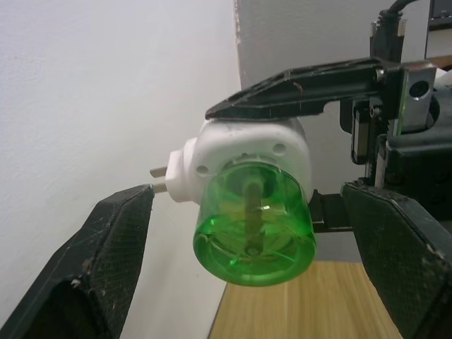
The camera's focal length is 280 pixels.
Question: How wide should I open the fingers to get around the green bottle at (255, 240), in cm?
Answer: 3.9 centimeters.

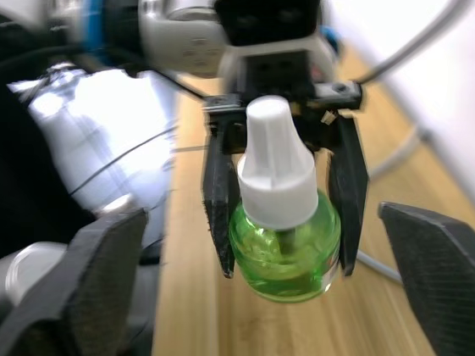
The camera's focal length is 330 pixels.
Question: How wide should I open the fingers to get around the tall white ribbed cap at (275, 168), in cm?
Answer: 2.4 centimeters.

